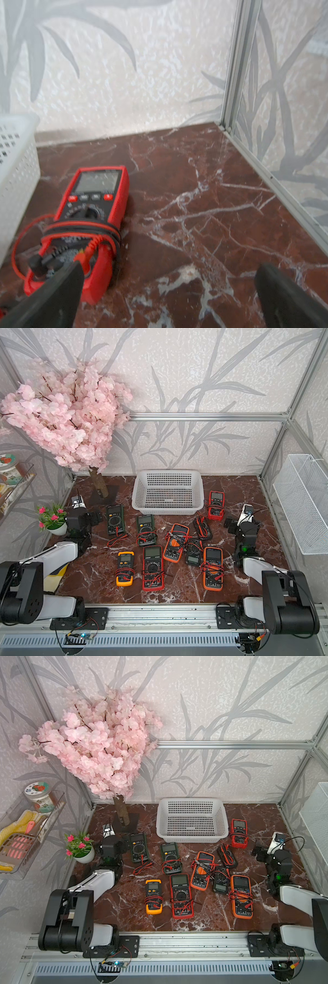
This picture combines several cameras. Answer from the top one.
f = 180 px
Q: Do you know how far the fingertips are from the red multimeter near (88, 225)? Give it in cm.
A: About 13.9 centimetres straight-line.
